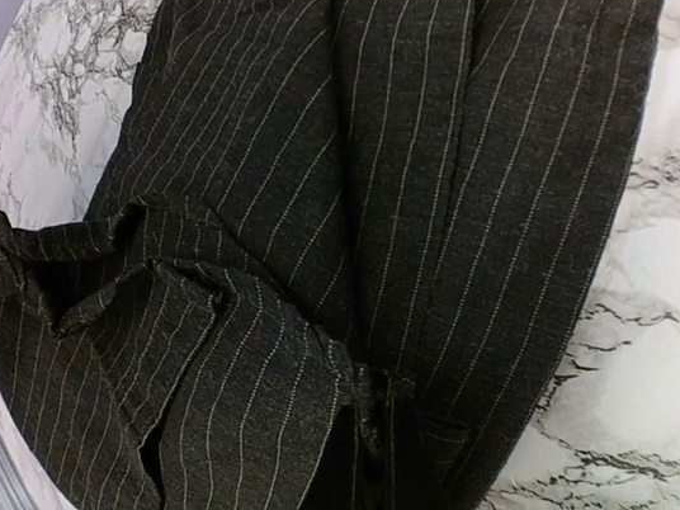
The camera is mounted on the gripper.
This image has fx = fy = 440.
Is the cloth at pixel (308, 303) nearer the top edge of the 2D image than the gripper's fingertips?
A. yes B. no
A. yes
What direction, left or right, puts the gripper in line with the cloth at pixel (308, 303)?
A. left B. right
A. left
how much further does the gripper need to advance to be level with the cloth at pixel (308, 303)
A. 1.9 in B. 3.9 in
A. 1.9 in
